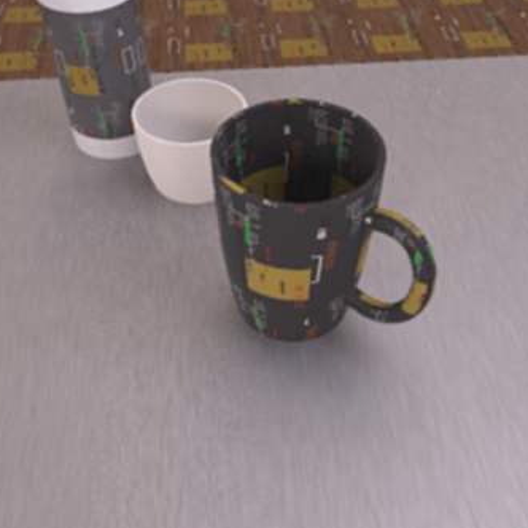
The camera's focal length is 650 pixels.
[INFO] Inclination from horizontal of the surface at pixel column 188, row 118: 83°
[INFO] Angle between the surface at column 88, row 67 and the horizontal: 90°
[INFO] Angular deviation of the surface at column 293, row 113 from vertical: 0°
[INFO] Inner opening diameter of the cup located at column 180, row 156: 6.2 cm
